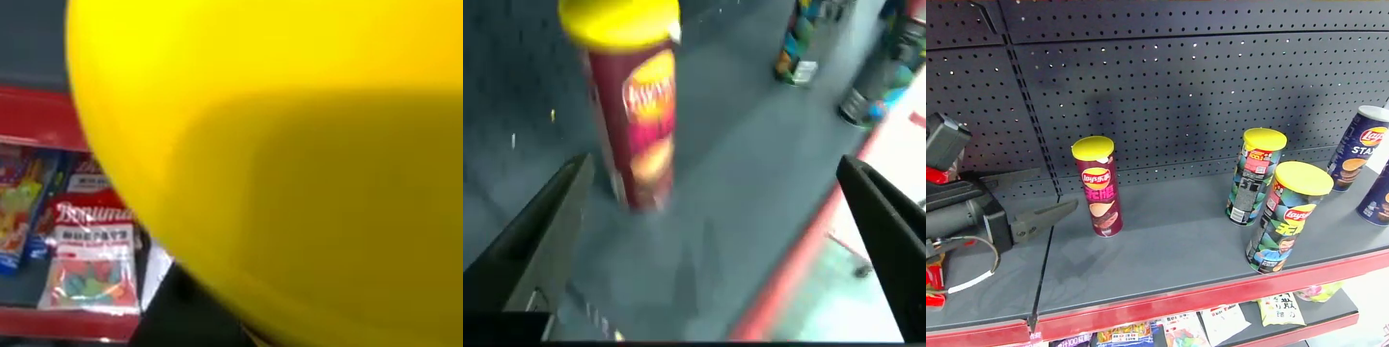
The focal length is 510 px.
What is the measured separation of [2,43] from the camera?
0.40m

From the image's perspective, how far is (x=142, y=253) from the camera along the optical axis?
0.74m

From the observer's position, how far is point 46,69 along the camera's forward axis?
0.38 metres

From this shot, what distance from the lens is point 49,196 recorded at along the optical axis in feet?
2.56

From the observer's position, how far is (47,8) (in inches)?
16.85

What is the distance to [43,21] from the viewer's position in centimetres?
41.8
